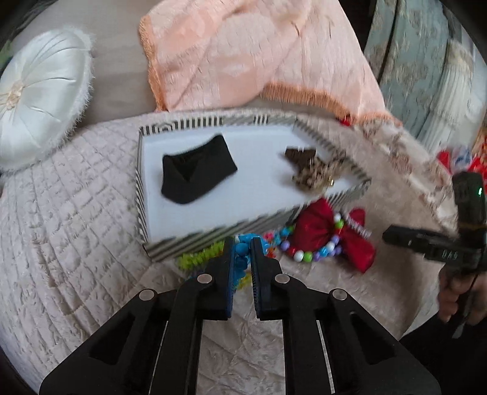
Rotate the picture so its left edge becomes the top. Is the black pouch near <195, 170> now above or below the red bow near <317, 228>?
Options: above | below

above

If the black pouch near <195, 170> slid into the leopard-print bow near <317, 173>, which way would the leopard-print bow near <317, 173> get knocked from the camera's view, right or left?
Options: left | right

right

